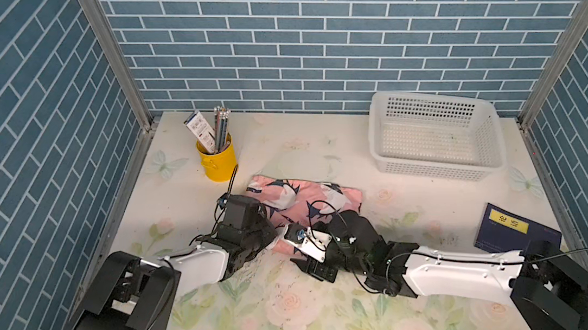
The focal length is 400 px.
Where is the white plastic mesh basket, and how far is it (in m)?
(427, 136), 1.190 m
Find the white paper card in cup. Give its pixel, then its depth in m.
(195, 122), 0.984 m
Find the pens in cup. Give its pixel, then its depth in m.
(221, 116), 0.996 m
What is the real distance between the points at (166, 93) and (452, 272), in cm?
96.7
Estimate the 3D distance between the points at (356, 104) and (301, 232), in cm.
61.2
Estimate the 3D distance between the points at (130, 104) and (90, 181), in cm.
30.1
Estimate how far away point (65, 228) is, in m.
0.883
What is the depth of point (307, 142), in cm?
117.8
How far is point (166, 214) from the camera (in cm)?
102.5
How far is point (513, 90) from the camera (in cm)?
119.6
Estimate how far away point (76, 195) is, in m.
0.912
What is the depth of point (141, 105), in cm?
120.1
